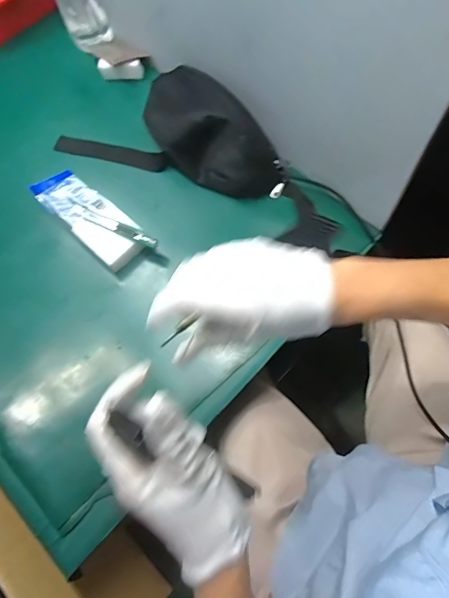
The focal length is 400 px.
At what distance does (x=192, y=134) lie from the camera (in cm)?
61.2

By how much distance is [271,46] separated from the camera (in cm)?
53.0

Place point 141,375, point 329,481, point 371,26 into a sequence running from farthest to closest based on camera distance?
1. point 329,481
2. point 371,26
3. point 141,375

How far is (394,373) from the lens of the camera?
1.930 feet

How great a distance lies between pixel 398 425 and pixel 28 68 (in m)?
0.944

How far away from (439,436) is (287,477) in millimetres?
201

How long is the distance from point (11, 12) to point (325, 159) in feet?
2.339

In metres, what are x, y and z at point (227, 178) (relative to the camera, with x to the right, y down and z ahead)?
(0.006, -0.190, 0.631)

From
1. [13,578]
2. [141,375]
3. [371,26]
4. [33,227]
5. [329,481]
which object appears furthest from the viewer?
[33,227]

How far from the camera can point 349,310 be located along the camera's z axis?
11.92 inches

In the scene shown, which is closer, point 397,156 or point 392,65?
point 392,65

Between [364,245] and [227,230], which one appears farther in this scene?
[227,230]

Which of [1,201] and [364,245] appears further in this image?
[1,201]

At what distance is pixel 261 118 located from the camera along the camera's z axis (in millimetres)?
613

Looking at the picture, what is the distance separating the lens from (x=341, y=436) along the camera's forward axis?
46.78 inches

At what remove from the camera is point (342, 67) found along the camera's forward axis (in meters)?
0.487

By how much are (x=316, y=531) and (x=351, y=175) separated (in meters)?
0.469

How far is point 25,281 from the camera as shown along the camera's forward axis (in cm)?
73.3

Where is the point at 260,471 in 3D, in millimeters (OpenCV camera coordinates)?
(46, 212, 499)

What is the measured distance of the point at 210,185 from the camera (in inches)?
25.53

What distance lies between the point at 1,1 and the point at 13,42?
0.071 meters

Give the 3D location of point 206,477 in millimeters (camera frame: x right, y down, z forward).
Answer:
(-11, 110, 252)

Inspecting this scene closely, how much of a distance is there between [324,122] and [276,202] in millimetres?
142
